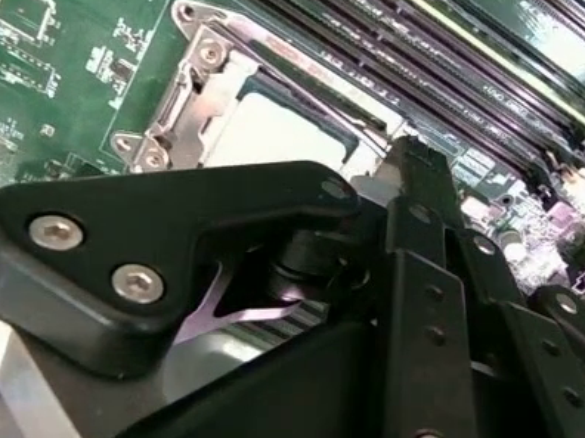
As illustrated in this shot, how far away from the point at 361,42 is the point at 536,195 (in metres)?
0.08

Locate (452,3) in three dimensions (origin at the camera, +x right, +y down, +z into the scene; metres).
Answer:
(0.048, -0.065, 0.170)

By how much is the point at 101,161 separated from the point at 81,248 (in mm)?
155

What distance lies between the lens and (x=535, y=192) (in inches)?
7.34

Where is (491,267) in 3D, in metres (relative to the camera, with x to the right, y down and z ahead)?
(0.041, 0.010, 0.116)

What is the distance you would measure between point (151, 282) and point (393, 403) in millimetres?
34

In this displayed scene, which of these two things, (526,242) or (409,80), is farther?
(526,242)

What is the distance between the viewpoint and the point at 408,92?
0.19 m

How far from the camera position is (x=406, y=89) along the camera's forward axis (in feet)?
0.61

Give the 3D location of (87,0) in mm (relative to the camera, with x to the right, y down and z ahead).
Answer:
(-64, -69, 191)

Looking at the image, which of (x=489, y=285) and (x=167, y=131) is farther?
(x=167, y=131)

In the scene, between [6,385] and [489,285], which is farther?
[489,285]

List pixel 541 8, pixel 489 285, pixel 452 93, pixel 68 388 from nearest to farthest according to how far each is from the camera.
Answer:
pixel 68 388 → pixel 489 285 → pixel 541 8 → pixel 452 93

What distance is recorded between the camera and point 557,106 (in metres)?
0.18

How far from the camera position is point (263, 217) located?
10.0cm

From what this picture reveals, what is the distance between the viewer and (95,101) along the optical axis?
0.21 m

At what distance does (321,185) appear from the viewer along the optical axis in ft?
0.38

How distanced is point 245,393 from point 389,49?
13.6cm

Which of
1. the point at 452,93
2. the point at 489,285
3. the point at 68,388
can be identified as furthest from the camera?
the point at 452,93

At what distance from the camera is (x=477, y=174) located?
201 millimetres

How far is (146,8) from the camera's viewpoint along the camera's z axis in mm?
189

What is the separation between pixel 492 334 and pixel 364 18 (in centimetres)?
11.4

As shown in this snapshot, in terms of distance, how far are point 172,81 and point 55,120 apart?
49 mm
